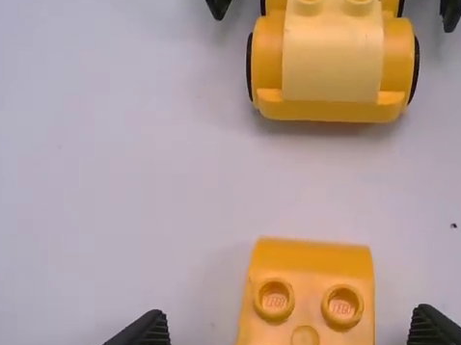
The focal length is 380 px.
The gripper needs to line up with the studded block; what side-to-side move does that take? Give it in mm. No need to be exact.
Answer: Right: 4 mm.
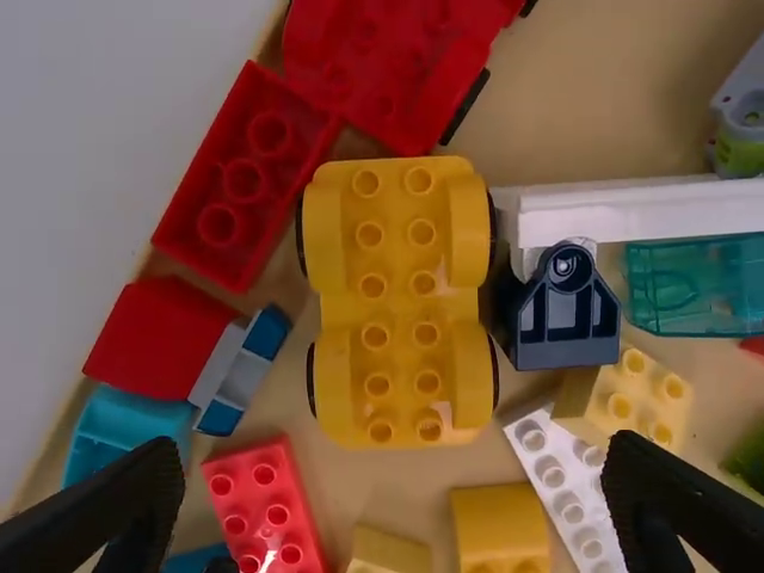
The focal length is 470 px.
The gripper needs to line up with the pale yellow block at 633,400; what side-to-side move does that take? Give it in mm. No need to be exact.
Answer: Right: 79 mm.
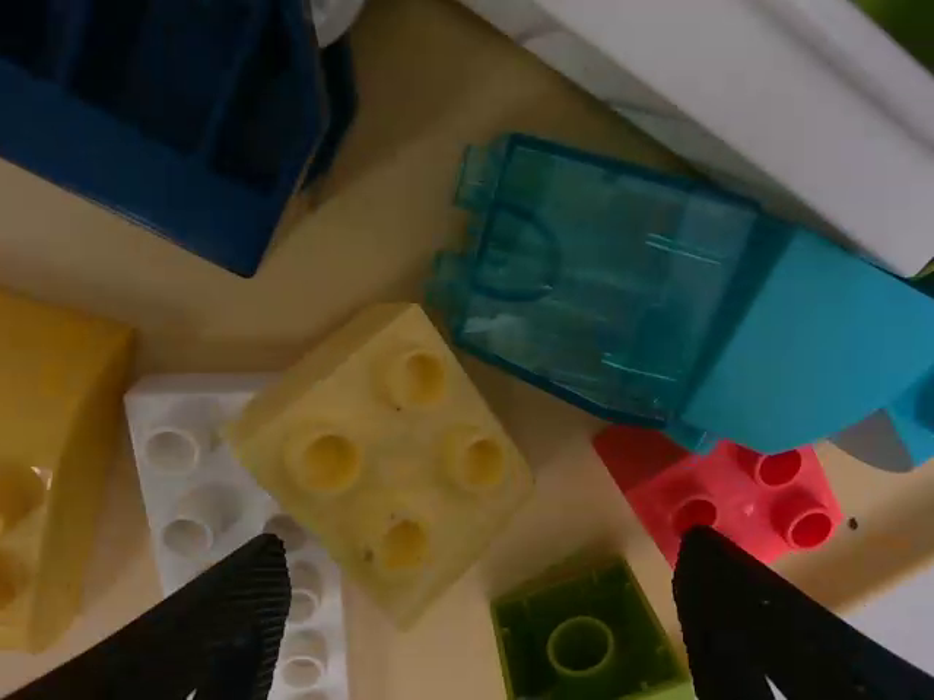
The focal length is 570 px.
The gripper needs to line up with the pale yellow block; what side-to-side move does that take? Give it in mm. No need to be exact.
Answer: Left: 15 mm.
